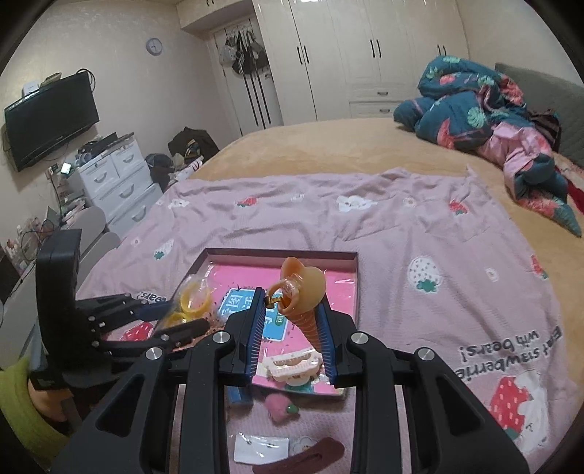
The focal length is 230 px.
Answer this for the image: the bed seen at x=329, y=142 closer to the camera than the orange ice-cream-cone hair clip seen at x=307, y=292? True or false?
false

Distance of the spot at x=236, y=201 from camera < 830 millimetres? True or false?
true

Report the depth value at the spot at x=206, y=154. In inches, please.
80.4 inches

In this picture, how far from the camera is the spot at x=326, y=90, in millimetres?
2045 millimetres

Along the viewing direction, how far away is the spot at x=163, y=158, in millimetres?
1609 millimetres

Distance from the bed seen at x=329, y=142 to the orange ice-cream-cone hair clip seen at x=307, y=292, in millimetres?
1033 millimetres

